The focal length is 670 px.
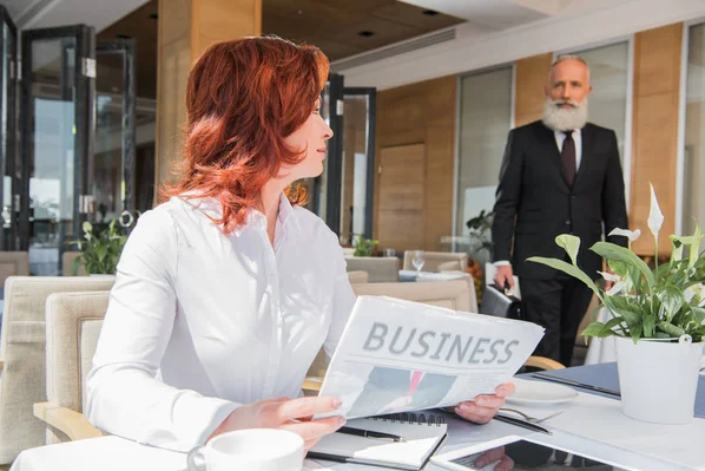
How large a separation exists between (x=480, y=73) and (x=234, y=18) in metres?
3.42

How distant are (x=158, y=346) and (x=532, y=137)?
217cm

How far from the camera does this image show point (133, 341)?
2.89 feet

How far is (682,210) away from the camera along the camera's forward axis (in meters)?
5.62

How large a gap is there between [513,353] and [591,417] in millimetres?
212

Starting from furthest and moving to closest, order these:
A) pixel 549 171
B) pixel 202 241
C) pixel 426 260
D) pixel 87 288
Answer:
1. pixel 426 260
2. pixel 549 171
3. pixel 87 288
4. pixel 202 241

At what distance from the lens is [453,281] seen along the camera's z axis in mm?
1928

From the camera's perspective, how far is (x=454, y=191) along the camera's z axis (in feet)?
24.9

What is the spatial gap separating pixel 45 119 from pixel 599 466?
563 cm

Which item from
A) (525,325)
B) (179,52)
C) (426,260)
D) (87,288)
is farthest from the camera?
(426,260)

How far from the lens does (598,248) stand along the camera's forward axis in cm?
101

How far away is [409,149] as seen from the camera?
321 inches

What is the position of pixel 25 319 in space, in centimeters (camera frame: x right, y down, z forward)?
(-77, 20, 156)

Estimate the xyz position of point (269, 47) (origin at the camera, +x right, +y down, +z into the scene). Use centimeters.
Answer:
(-14, -31, 110)

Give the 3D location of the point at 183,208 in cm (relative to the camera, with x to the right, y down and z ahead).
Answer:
(-27, -4, 106)

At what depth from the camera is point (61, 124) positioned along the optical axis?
5415 mm

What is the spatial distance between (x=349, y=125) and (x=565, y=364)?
4.30 meters

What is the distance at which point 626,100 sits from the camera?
237 inches

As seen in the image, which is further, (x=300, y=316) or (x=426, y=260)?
(x=426, y=260)

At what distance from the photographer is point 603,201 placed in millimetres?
2774

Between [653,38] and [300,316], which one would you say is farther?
[653,38]

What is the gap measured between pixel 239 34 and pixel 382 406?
4.39 metres

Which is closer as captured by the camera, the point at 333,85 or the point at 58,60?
the point at 58,60
